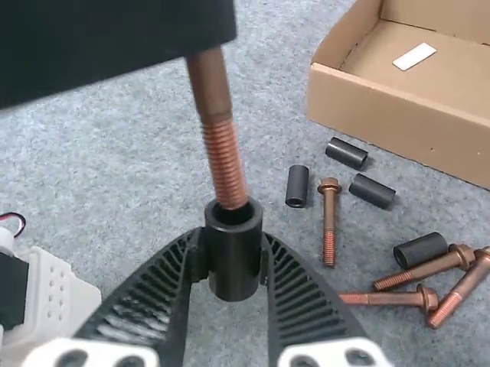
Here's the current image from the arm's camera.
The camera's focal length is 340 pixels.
Question: open gripper how much for the black sleeve?
Answer: about 0.020 metres

